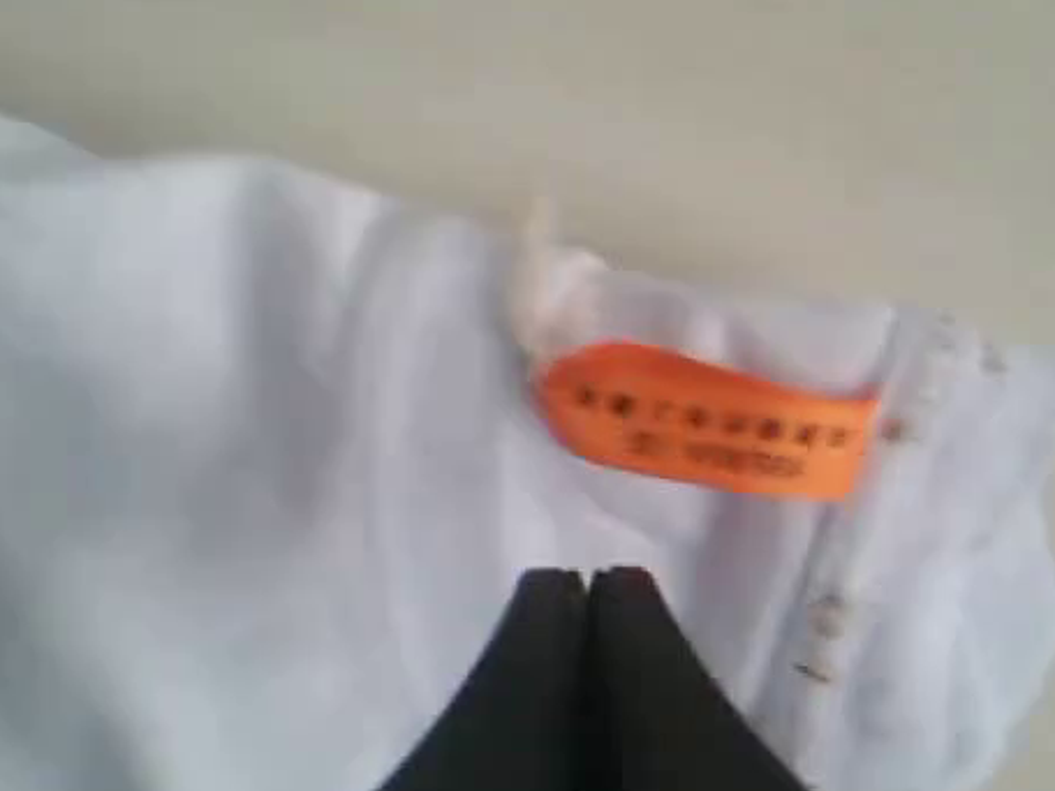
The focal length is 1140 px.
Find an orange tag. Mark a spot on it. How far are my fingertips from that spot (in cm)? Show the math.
Where the fingertips would meet: at (577, 638), depth ≈ 12.0 cm
Orange tag: at (648, 410), depth ≈ 17.9 cm
Forward = object depth - fingertip depth = 17.9 - 12.0 = 5.9 cm
Right of the fingertips ≈ 1.1 cm
Down from the fingertips ≈ -2.0 cm
Total distance = √(forward² + right² + down²) = √(5.9² + 1.1² + (-2.0)²) = 6.3 cm
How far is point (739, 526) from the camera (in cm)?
19.6
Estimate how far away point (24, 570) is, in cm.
18.1
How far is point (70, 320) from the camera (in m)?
0.188
